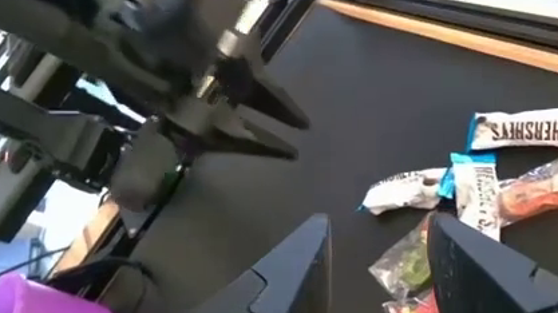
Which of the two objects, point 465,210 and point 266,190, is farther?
point 266,190

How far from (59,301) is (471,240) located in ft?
1.76

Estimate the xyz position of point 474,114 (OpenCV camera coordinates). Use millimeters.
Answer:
(164, -36, 344)

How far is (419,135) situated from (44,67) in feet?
2.61

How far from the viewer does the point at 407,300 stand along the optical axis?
0.31m

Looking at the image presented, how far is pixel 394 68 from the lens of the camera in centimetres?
43.8

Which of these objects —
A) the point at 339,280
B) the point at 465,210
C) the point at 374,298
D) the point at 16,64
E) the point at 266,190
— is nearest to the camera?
the point at 465,210

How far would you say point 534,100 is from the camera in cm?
31.1

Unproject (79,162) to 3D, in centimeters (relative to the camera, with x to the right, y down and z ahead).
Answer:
(-23.1, 0.7, 54.6)

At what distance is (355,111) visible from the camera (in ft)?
1.48

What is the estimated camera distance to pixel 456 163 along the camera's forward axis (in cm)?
31.9

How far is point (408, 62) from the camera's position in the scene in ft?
1.40

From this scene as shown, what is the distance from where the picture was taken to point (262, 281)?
0.07 meters

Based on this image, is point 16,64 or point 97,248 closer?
point 97,248

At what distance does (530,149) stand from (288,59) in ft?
1.19

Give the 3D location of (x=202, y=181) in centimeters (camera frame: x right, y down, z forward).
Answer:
(-9.8, 3.3, 59.5)

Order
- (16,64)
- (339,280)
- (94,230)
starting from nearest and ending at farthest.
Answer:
(339,280) → (94,230) → (16,64)

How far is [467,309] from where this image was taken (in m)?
0.08

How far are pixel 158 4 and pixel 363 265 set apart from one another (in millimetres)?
248

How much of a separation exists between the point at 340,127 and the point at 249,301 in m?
0.40

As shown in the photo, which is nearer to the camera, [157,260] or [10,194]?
[157,260]

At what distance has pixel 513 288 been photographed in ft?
0.20

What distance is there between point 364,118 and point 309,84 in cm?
11.6
